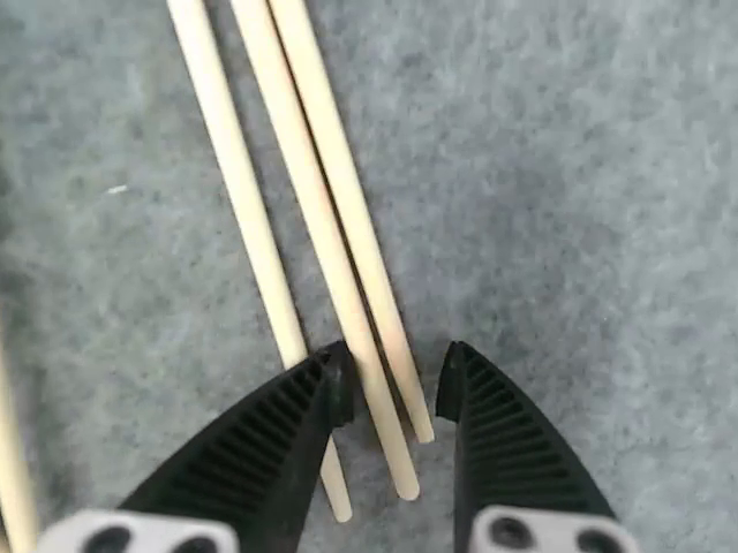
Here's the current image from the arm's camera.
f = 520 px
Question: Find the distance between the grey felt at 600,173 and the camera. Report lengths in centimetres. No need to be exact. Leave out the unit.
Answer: 12

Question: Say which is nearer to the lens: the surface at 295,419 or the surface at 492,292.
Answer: surface at 295,419

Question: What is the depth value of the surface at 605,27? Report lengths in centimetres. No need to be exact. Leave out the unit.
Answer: 11

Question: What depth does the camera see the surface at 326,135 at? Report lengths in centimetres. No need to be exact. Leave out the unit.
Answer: 10

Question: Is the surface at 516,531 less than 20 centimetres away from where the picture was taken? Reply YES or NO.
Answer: YES

